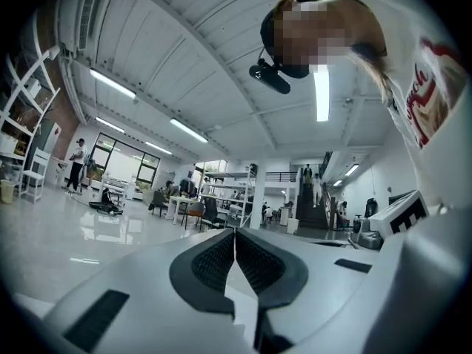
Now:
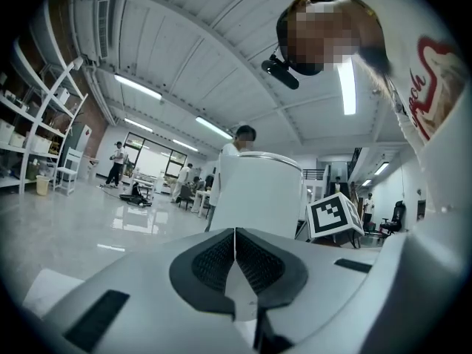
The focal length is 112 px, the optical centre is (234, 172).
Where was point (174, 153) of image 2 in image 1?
[146, 156]
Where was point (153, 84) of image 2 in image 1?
[129, 82]
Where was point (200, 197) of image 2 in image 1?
[174, 203]
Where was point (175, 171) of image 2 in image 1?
[148, 175]
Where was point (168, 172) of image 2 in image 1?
[140, 176]
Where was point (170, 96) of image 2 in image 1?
[144, 95]
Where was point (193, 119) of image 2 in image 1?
[167, 121]
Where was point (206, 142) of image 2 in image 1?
[180, 145]
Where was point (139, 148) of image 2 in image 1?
[110, 150]
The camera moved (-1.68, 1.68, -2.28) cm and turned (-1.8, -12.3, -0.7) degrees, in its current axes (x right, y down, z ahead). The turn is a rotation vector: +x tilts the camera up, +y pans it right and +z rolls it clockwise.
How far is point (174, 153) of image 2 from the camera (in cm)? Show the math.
Same point in image 1: (146, 156)
Lens distortion: too large to triangulate
Depth by eye ~ 453.4 cm
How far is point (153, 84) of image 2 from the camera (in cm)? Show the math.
Same point in image 1: (129, 82)
Lens distortion: too large to triangulate
Depth by eye ~ 194.0 cm
